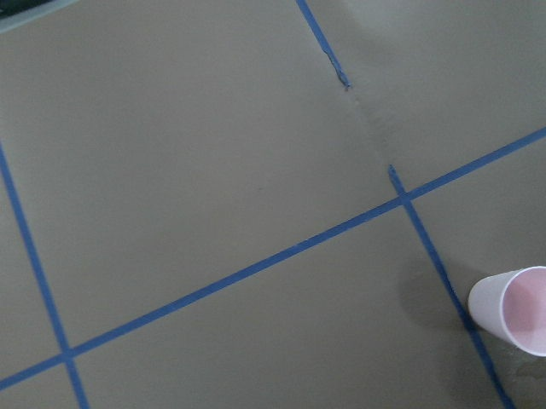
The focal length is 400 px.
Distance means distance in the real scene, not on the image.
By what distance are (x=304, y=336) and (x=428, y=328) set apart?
13.3cm

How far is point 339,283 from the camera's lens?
0.434m

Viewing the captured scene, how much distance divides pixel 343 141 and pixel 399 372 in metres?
0.260

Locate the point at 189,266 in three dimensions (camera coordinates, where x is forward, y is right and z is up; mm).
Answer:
(438, -92, -66)

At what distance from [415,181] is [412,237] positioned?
0.064 meters

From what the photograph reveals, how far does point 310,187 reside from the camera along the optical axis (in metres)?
0.452

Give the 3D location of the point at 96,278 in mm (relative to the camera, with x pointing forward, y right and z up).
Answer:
(436, -194, -79)

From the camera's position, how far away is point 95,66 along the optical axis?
47.7 cm

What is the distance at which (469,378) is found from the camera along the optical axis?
418mm

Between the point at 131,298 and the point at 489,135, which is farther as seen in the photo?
the point at 489,135

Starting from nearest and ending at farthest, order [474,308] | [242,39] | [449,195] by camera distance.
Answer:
[474,308] → [449,195] → [242,39]

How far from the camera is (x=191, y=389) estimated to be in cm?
41.7

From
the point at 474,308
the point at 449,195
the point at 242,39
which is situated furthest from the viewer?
the point at 242,39

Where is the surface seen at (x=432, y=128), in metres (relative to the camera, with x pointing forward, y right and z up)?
(0.463, 0.186, 0.092)

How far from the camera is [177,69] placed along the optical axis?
0.476 m

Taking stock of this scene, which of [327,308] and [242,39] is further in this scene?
[242,39]

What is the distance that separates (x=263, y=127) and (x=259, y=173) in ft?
0.182

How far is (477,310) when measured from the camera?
40.6cm

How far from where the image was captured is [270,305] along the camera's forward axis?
43.1 cm

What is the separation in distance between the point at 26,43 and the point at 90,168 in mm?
183

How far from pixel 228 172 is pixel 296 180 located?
0.079 m

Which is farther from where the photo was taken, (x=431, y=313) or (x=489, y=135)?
(x=489, y=135)

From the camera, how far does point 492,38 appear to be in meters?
0.481
